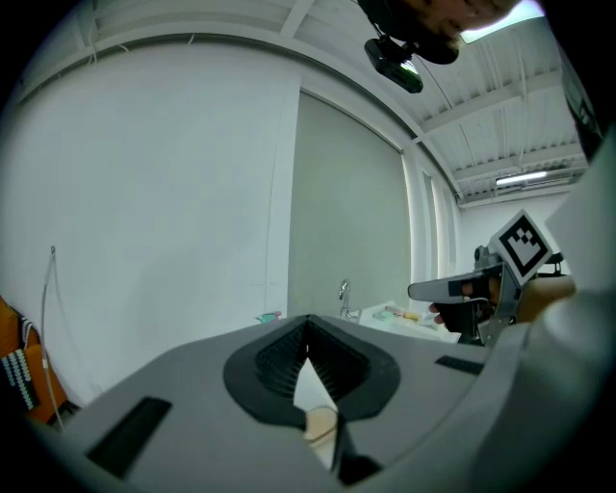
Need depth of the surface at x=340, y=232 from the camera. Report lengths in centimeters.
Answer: 96.8cm from the camera.
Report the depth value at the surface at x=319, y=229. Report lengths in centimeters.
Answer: Roughly 89.3cm from the viewpoint.
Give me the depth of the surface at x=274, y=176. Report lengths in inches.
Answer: 23.5in from the camera.
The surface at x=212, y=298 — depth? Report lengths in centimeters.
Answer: 46.0cm from the camera.
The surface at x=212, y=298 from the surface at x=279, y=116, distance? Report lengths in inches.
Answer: Estimated: 36.4in.
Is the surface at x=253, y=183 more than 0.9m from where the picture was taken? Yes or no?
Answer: No.
